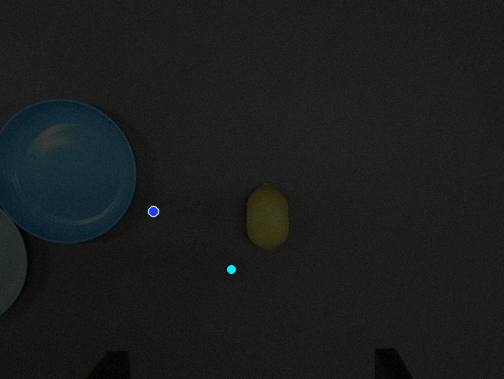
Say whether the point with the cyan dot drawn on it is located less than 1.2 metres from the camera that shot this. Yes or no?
yes
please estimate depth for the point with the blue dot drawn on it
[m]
0.611 metres
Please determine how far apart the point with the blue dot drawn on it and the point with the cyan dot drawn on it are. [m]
0.141 metres
